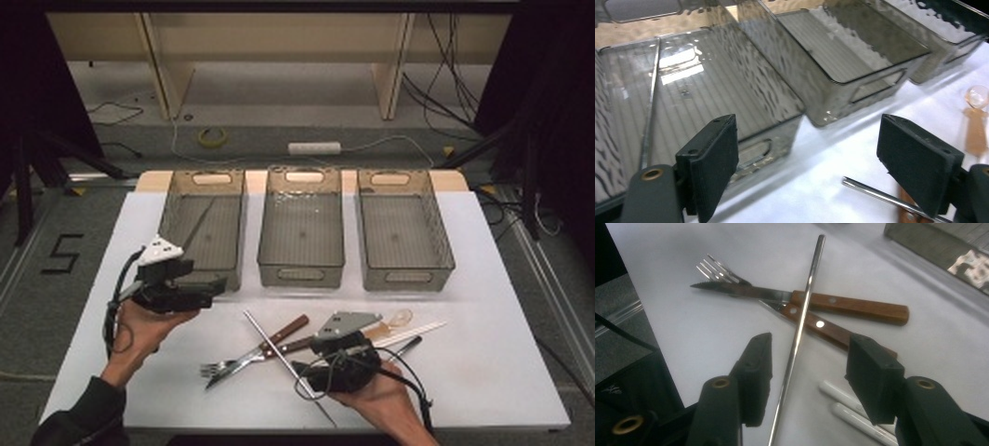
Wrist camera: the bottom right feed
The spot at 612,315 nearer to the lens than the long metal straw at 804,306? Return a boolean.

False

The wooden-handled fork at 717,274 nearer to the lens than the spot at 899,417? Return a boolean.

False

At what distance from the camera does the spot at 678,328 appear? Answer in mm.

It's roughly 193 mm from the lens.

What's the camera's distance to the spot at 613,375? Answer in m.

I'd say 0.308 m.

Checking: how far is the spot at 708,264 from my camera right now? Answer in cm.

I'd estimate 22.8 cm.

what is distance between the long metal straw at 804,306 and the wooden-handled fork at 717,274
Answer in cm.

Just about 11.0 cm.

